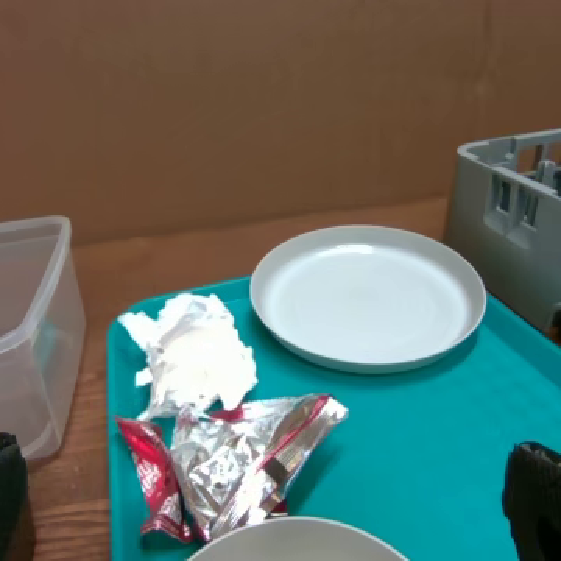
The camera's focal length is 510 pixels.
The Euclidean distance from the gripper fingertips to the red-and-silver wrapper at (x=242, y=451) is 7.4 in.
In camera coordinates, the white plate at (x=366, y=295) has a depth of 17.6 in.
